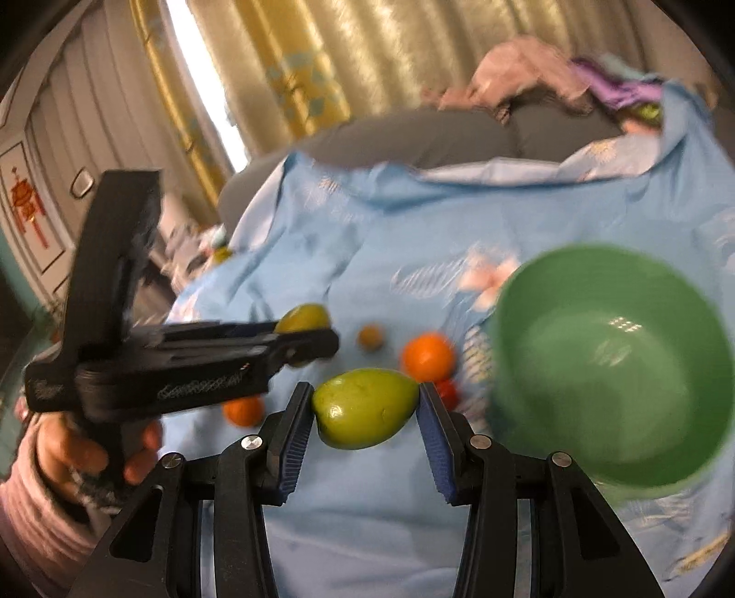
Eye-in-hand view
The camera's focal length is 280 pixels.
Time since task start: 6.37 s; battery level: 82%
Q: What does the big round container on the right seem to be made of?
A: Plastic
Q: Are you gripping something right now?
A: Yes, a green fruit-like object.
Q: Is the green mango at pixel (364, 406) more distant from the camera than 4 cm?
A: yes
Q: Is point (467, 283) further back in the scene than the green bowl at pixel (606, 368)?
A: yes
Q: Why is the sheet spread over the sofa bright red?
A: The sheet isn't red; it is light blue with a floral pattern.
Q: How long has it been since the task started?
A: It has been 6.37 s since the task started.
